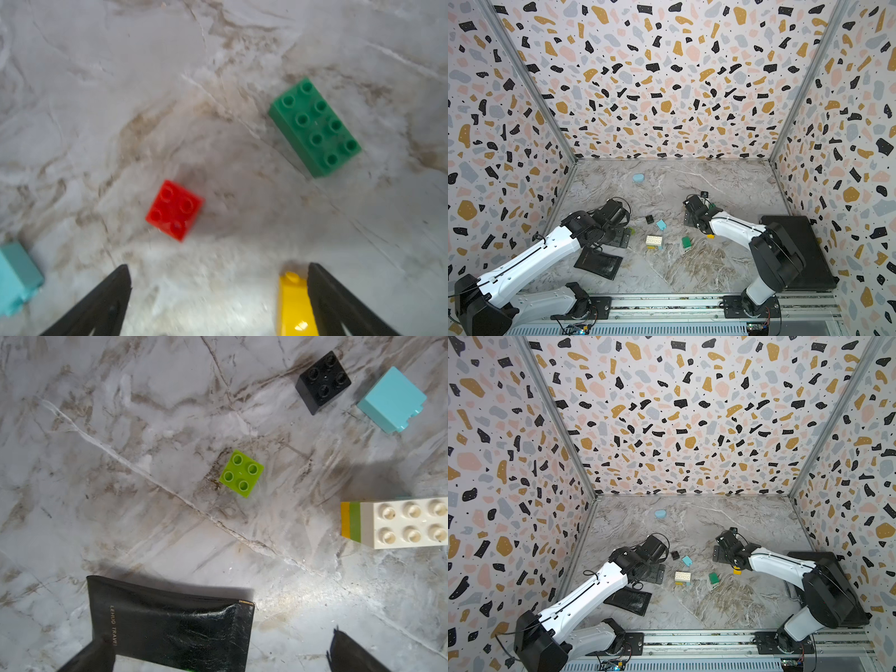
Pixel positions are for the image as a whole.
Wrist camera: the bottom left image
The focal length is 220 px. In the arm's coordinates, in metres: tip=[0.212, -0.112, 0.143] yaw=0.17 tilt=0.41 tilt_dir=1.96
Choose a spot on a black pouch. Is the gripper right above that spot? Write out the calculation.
Black pouch: pixel (176, 638)
Where the gripper would land: (234, 562)
Offset right in the image: about -0.058 m
Offset up in the image: about -0.072 m
Image right, in the arm's axes = (cos(yaw), sin(yaw)) = (cos(0.17), sin(0.17)) = (0.986, 0.169)
Image up, in the arm's axes = (-sin(yaw), cos(yaw)) = (-0.169, 0.986)
Move = offset right * image right + offset up * image up = -0.058 * (0.986, 0.169) + (-0.072) * (-0.169, 0.986) = (-0.045, -0.081) m
Goal = tip + move = (0.212, -0.112) + (-0.045, -0.081) = (0.167, -0.193) m
Distance to move = sqrt((-0.045)^2 + (-0.081)^2) = 0.093 m
Lined up (within 0.02 m)? 0.093 >= 0.02, so no
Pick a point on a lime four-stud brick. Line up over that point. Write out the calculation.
Lime four-stud brick: pixel (242, 474)
Where the gripper would land: (234, 562)
Offset right in the image: about 0.008 m
Offset up in the image: about 0.083 m
Image right, in the arm's axes = (cos(yaw), sin(yaw)) = (cos(0.17), sin(0.17)) = (0.986, 0.169)
Image up, in the arm's axes = (-sin(yaw), cos(yaw)) = (-0.169, 0.986)
Move = offset right * image right + offset up * image up = 0.008 * (0.986, 0.169) + 0.083 * (-0.169, 0.986) = (-0.006, 0.083) m
Goal = tip + move = (0.212, -0.112) + (-0.006, 0.083) = (0.206, -0.029) m
Distance to move = sqrt((-0.006)^2 + 0.083^2) = 0.083 m
Lined up to begin with (within 0.02 m)? 0.083 >= 0.02, so no
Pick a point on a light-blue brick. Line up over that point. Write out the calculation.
Light-blue brick: pixel (391, 400)
Where the gripper would land: (234, 562)
Offset right in the image: about 0.134 m
Offset up in the image: about 0.138 m
Image right, in the arm's axes = (cos(yaw), sin(yaw)) = (cos(0.17), sin(0.17)) = (0.986, 0.169)
Image up, in the arm's axes = (-sin(yaw), cos(yaw)) = (-0.169, 0.986)
Move = offset right * image right + offset up * image up = 0.134 * (0.986, 0.169) + 0.138 * (-0.169, 0.986) = (0.109, 0.159) m
Goal = tip + move = (0.212, -0.112) + (0.109, 0.159) = (0.321, 0.047) m
Distance to move = sqrt(0.109^2 + 0.159^2) = 0.193 m
Lined up to begin with (within 0.02 m)? 0.193 >= 0.02, so no
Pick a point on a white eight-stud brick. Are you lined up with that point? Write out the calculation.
White eight-stud brick: pixel (422, 522)
Where the gripper would land: (234, 562)
Offset right in the image: about 0.135 m
Offset up in the image: about 0.045 m
Image right, in the arm's axes = (cos(yaw), sin(yaw)) = (cos(0.17), sin(0.17)) = (0.986, 0.169)
Image up, in the arm's axes = (-sin(yaw), cos(yaw)) = (-0.169, 0.986)
Move = offset right * image right + offset up * image up = 0.135 * (0.986, 0.169) + 0.045 * (-0.169, 0.986) = (0.126, 0.067) m
Goal = tip + move = (0.212, -0.112) + (0.126, 0.067) = (0.338, -0.045) m
Distance to move = sqrt(0.126^2 + 0.067^2) = 0.143 m
Lined up (within 0.02 m)? 0.143 >= 0.02, so no
